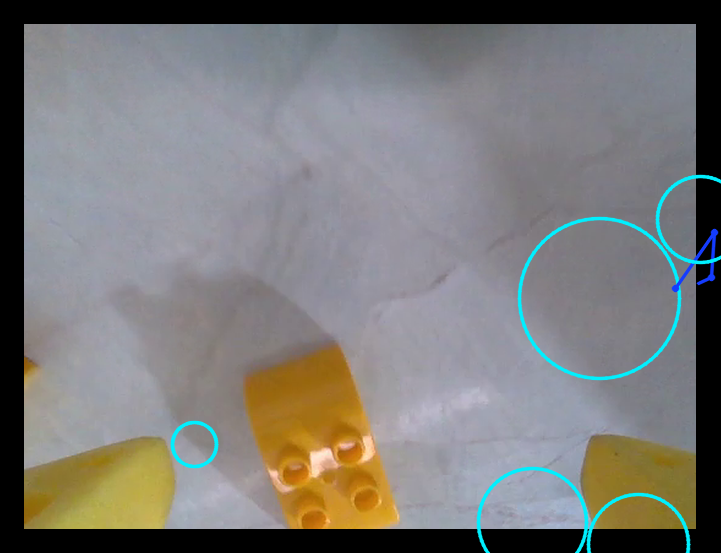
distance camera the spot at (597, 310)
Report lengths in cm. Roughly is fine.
About 17 centimeters.
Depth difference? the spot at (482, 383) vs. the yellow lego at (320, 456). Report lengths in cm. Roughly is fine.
About 3 centimeters.
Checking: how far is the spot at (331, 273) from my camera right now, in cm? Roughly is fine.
About 15 centimeters.
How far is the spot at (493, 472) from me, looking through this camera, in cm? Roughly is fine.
About 17 centimeters.
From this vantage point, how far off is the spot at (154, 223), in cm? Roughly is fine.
About 14 centimeters.
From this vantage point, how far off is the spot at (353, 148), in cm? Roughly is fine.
About 15 centimeters.
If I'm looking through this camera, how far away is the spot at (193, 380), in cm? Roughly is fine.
About 15 centimeters.
